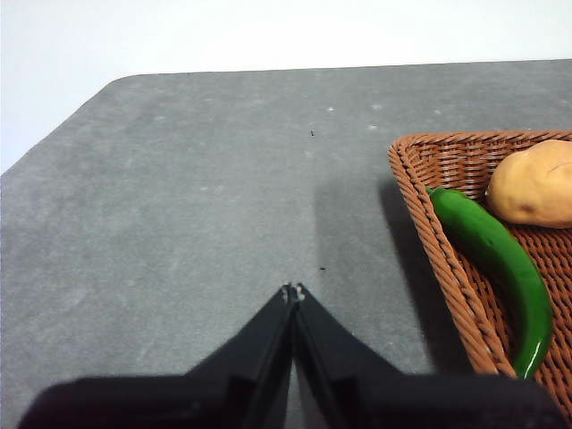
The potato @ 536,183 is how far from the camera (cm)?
28.2 cm.
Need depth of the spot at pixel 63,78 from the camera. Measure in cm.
71.6 cm.
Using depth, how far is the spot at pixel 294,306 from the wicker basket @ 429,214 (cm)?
16.8 cm.
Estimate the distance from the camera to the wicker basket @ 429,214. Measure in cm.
25.5 cm.
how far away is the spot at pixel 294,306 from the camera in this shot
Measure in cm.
11.3 cm.
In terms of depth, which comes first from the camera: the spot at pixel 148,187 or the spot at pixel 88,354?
The spot at pixel 88,354.
